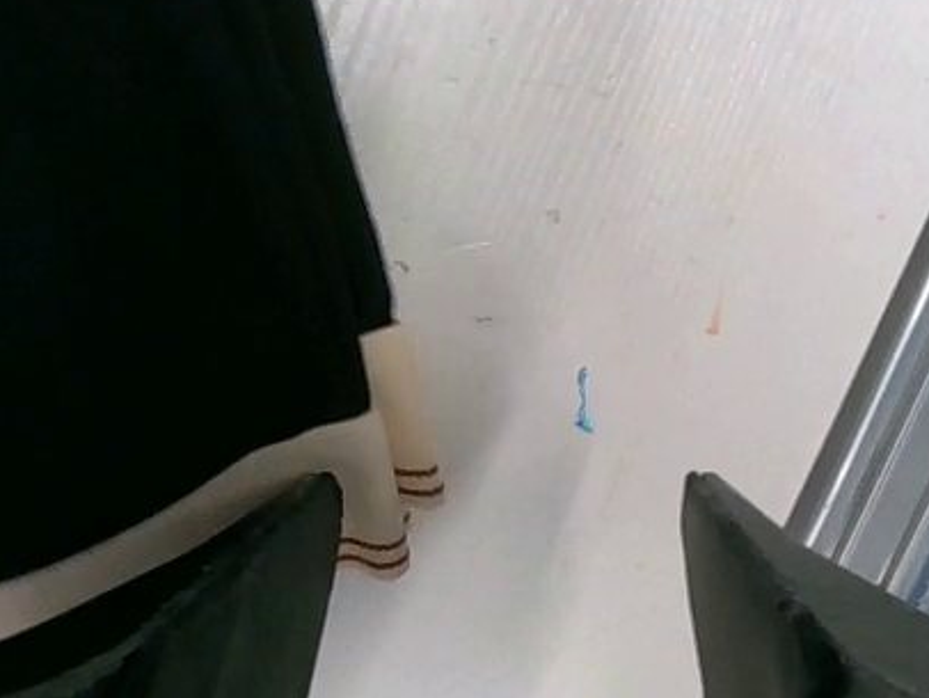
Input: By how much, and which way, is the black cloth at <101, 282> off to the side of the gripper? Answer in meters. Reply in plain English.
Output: Measured left/right from the fingertips, the black cloth at <101, 282> sits 0.057 m to the left.
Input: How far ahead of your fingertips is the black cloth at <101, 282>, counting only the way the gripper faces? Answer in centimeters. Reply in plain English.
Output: Depth-wise, along the approach, the black cloth at <101, 282> lies in front of the fingers by 1.0 cm.
